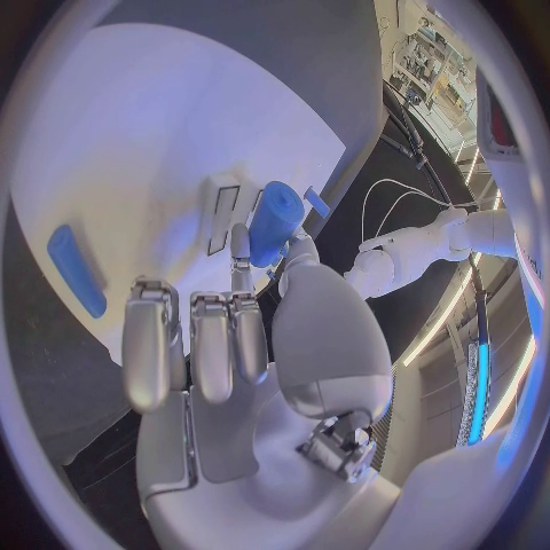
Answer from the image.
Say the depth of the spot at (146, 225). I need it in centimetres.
7.5

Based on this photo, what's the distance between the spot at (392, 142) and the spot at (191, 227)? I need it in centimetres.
78.1

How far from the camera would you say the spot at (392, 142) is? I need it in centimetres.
43.4

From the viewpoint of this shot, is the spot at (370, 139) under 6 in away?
No.

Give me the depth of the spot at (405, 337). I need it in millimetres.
781

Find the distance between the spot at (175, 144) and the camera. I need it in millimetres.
61

